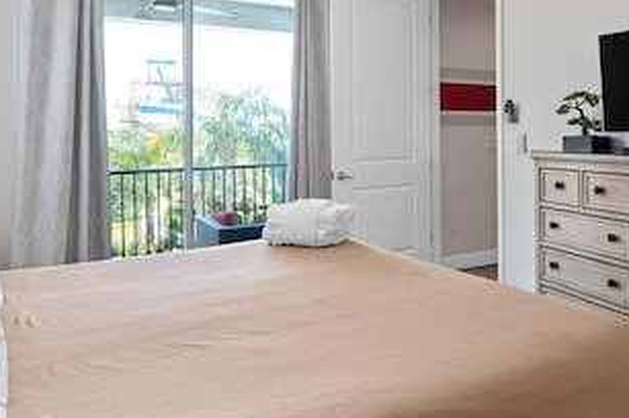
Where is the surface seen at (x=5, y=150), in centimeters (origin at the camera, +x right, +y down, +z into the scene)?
(-170, -37, 375)

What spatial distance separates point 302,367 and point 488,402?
15.3 inches

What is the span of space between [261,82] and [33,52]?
1433 mm

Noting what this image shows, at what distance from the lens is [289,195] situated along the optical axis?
14.2 ft

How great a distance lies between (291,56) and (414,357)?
335 cm

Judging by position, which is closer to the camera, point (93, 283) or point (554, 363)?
point (554, 363)

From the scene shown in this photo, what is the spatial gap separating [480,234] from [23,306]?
3900mm

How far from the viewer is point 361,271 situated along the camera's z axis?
6.70 ft

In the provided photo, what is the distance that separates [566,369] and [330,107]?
3285 millimetres

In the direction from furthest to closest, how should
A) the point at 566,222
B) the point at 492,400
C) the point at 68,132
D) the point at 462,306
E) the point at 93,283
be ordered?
the point at 68,132
the point at 566,222
the point at 93,283
the point at 462,306
the point at 492,400

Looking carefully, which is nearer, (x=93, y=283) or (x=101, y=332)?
(x=101, y=332)

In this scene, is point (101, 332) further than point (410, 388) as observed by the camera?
Yes

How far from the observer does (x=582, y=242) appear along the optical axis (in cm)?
264

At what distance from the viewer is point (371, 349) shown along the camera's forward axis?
53.1 inches

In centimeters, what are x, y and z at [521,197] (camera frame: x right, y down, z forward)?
(139, -7, 375)

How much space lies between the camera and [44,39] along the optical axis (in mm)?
3670

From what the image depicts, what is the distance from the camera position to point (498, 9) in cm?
376

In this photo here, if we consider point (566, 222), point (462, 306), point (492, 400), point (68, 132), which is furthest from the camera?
point (68, 132)

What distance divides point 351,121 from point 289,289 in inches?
103

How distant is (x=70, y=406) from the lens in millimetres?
1213

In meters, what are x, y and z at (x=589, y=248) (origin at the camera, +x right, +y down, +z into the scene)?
(1.29, 0.20, 2.61)

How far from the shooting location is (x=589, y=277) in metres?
2.63

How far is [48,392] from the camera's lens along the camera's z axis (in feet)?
4.21
